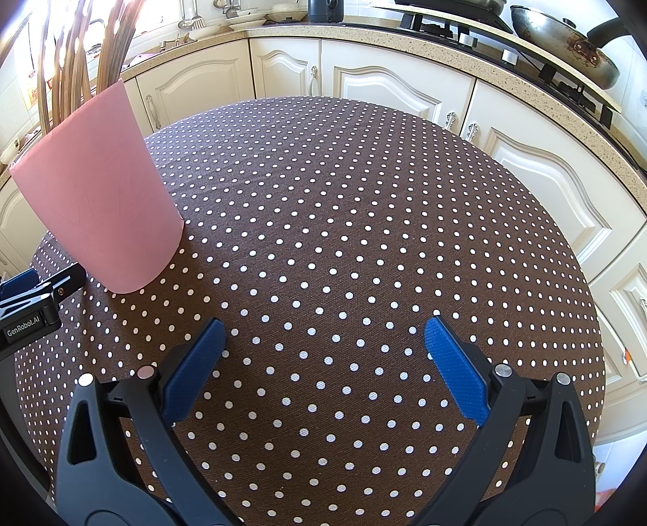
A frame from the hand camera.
[request] i need the depth for the surface at (450, 235)
[m]
[reply] 0.158 m.
[request] The surface at (148, 93) nearer to the lens than the surface at (264, 441)?
[reply] No.
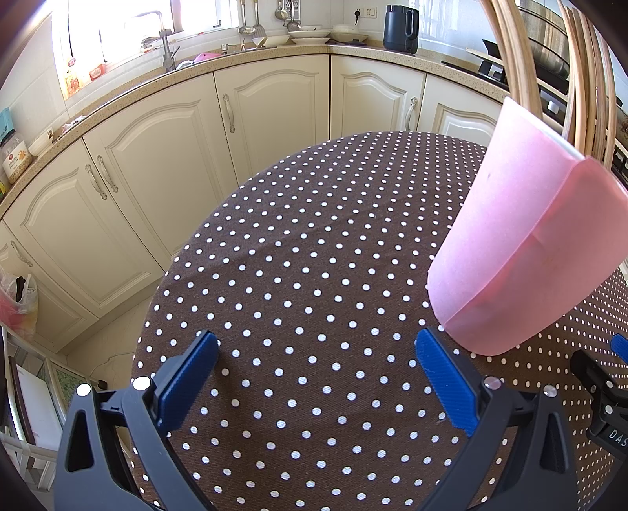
[request] i need the depth for the surface at (190, 272)
[m]
[reply] 0.134 m.
[request] The surface at (400, 274) nearer to the lens than the surface at (218, 354)?
[reply] No.
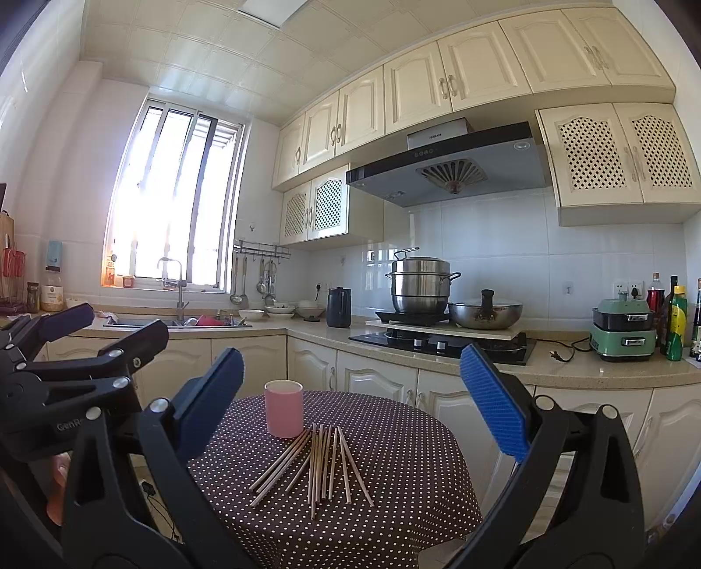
[request] i need the depth for the surface at (458, 462)
[m]
[reply] 0.401 m.
[request] The surface at (424, 414) nearer to the lens than the surface at (352, 208)?
[reply] Yes.
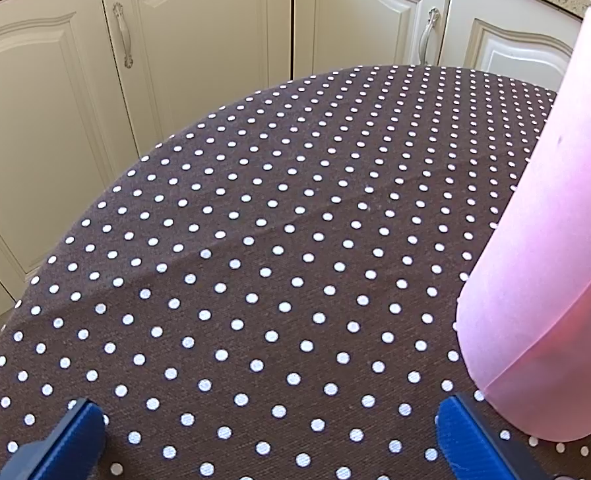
[request] i need the depth for the surface at (355, 89)
[m]
[reply] 0.247 m.
[request] The surface at (97, 15) nearer to the lens than the surface at (339, 173)?
[reply] No.
